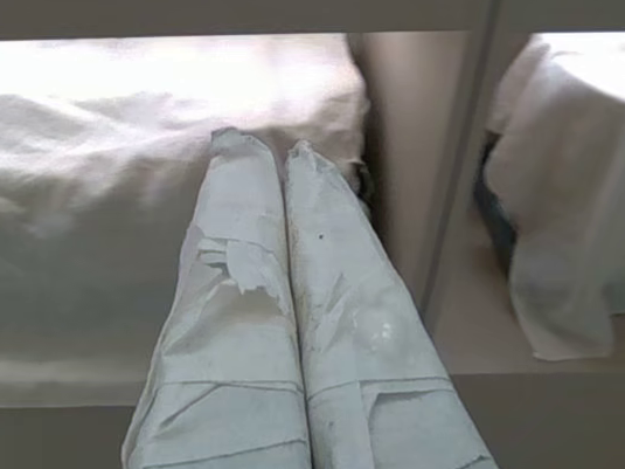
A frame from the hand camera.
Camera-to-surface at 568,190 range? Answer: Roughly 0.843 m.
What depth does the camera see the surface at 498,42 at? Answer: Roughly 0.555 m.
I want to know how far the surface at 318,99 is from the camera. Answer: Roughly 0.782 m.
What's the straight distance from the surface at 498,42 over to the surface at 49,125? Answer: Roughly 0.455 m.
